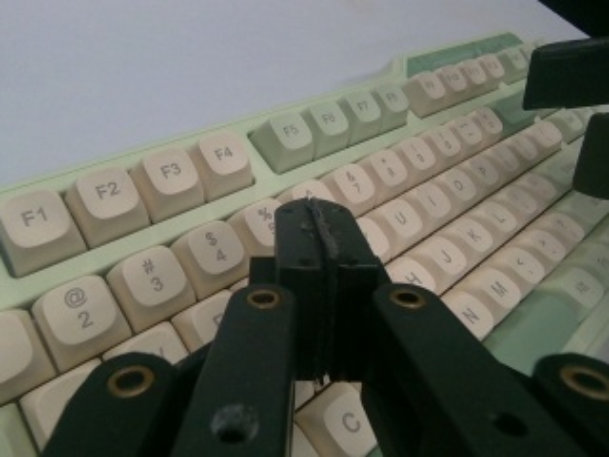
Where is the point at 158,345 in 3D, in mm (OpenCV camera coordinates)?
(-35, 28, 96)

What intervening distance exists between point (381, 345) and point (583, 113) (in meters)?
0.238

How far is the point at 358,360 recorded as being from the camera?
0.080m

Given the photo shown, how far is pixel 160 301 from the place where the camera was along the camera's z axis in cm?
10.0

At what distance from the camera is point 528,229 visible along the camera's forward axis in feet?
0.583

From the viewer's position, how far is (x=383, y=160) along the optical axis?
15.7cm

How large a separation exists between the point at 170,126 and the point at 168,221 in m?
0.080

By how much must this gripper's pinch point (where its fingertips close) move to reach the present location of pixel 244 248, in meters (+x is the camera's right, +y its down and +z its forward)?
(-0.017, 0.004, 0.006)

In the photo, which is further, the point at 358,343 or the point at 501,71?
the point at 501,71

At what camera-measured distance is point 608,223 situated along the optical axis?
19.8cm

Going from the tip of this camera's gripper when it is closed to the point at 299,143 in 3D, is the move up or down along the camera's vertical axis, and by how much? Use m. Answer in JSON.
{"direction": "up", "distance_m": 0.032}

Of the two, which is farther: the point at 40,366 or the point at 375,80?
the point at 375,80

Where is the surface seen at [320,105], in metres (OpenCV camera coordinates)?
(0.006, -0.046, 0.157)

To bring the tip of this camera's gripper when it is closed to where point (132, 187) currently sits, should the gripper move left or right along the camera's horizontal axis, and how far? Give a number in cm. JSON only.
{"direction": "left", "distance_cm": 4.7}

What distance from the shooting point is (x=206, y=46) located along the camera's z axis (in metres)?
0.223

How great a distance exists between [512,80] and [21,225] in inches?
9.88

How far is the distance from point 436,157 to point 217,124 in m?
0.090

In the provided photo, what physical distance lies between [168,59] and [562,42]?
17.3 centimetres

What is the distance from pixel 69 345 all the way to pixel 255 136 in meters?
0.091

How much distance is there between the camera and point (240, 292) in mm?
71

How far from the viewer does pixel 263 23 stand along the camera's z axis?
0.835 ft

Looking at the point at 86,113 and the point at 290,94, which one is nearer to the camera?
the point at 86,113

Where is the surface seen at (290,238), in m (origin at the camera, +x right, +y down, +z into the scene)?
(-0.003, 0.002, 0.086)

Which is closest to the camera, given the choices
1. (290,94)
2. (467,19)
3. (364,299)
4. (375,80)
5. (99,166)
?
(364,299)

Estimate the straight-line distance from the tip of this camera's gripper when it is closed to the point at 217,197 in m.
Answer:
0.035

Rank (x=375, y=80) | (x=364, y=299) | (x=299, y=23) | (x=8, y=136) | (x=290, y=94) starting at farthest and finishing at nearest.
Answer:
1. (x=299, y=23)
2. (x=290, y=94)
3. (x=375, y=80)
4. (x=8, y=136)
5. (x=364, y=299)

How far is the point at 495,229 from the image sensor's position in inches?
6.47
